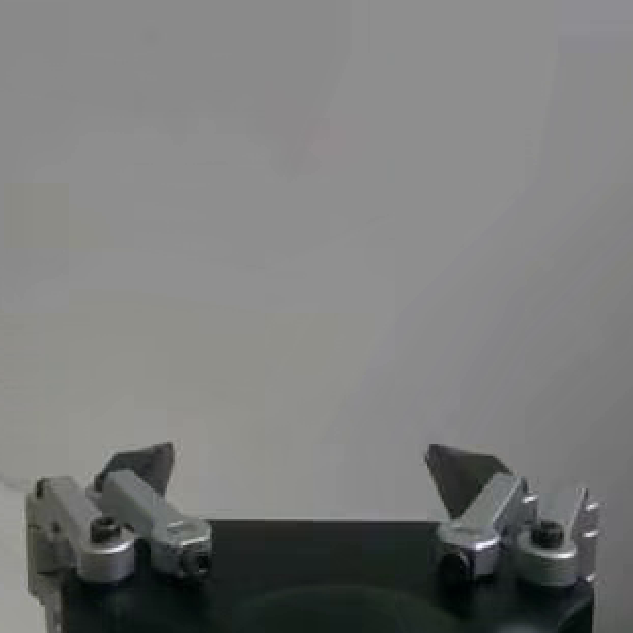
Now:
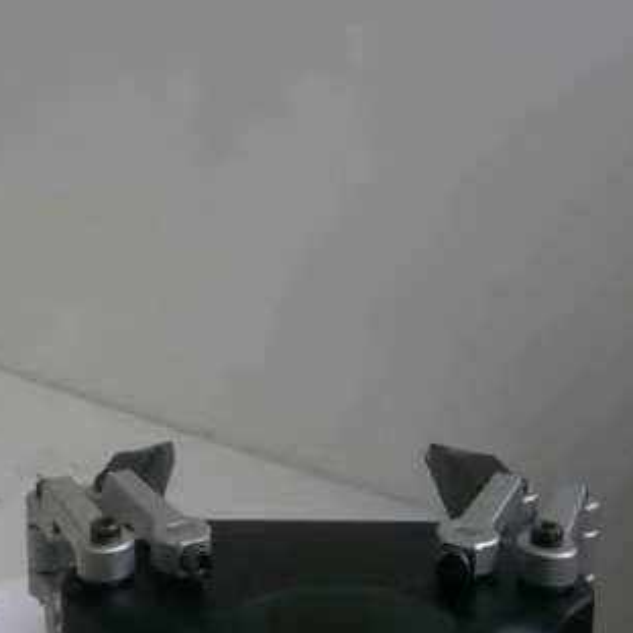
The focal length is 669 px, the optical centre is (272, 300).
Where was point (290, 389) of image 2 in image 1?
[357, 499]
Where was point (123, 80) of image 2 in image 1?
[179, 241]
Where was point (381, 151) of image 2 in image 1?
[415, 277]
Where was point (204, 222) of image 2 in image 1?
[263, 356]
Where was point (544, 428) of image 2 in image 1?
[601, 513]
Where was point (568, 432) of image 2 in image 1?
[625, 515]
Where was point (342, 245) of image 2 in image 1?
[390, 363]
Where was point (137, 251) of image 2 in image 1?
[206, 387]
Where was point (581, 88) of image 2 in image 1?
[588, 204]
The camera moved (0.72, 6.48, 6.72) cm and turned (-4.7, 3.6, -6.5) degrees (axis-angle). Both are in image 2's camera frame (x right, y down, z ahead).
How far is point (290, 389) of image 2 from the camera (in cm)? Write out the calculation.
In image 1: (357, 499)
Lens distortion: small
Without the rotation = (357, 499) rotated by (4.7, -3.6, 6.5) degrees = (294, 446)
Shift in y = 446 − 389 = 57 px
Pixels from centre = 446 − 300 = 146 px
Depth = (focal length × move down − pixels from centre × move ahead) ÷ shift = (669 × 6.48 − 146 × 6.72) ÷ 57 = (4335.12 − 981.12) ÷ 57 = 3354 ÷ 57 = 58.8 cm
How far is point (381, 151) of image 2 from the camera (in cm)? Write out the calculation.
In image 1: (415, 277)
Lens distortion: small
Without the rotation = (415, 277) rotated by (4.7, -3.6, 6.5) degrees = (377, 236)
Shift in y = 236 − 151 = 85 px
Pixels from centre = 236 − 300 = -64 px
Depth = (focal length × move down − pixels from centre × move ahead) ÷ shift = (669 × 6.48 − (-64) × 6.72) ÷ 85 = (4335.12 − (-430.08)) ÷ 85 = 4765.2 ÷ 85 = 56.1 cm
